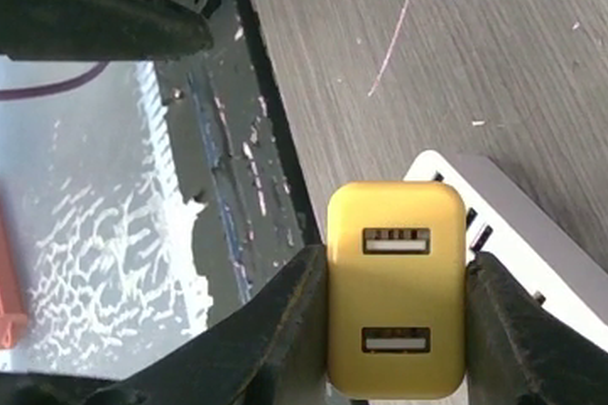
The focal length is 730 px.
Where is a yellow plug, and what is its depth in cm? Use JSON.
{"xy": [396, 218], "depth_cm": 13.2}
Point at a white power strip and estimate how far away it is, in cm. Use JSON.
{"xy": [515, 233], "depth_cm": 25.0}
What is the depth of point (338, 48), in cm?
38.1
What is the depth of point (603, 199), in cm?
26.1
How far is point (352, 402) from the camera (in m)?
0.349
